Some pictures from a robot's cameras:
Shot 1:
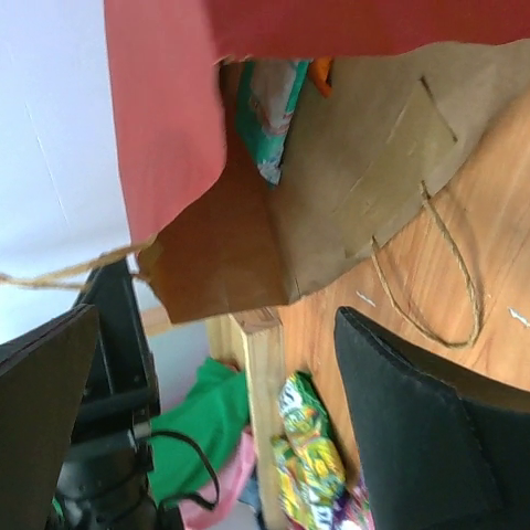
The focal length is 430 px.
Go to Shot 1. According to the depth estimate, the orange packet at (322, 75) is 31.4 centimetres from the camera.
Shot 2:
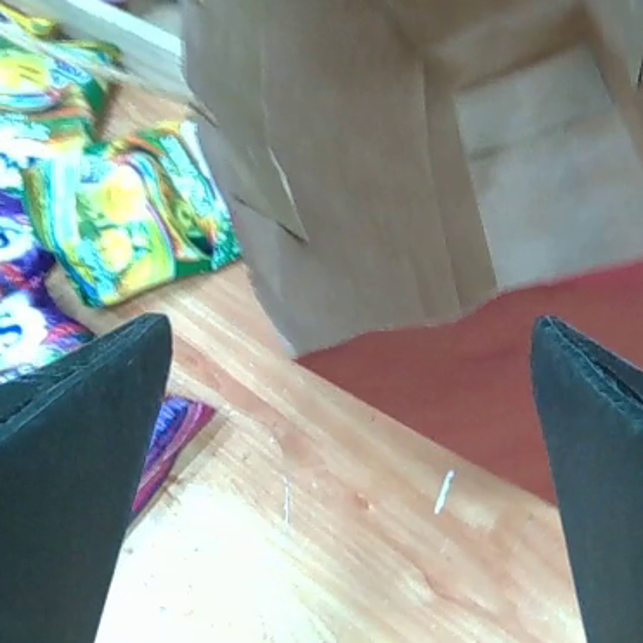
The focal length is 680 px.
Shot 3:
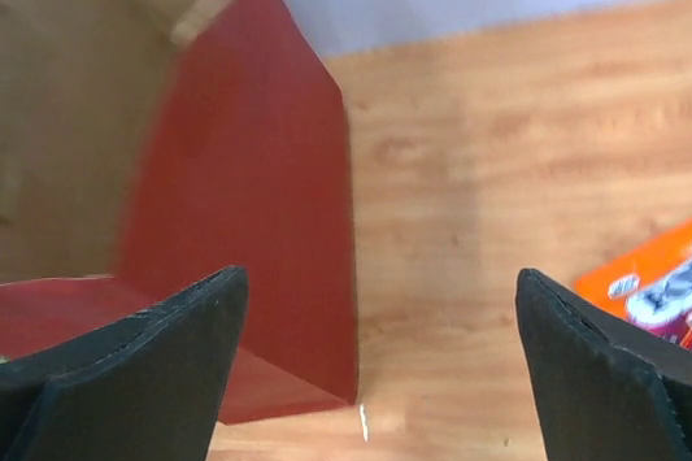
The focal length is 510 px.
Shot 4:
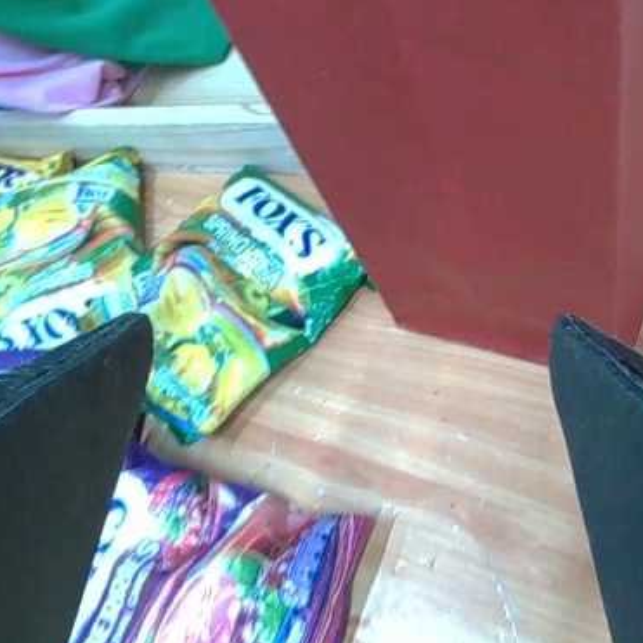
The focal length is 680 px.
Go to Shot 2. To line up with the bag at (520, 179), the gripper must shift right.
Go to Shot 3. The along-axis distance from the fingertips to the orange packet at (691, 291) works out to 10.7 centimetres.
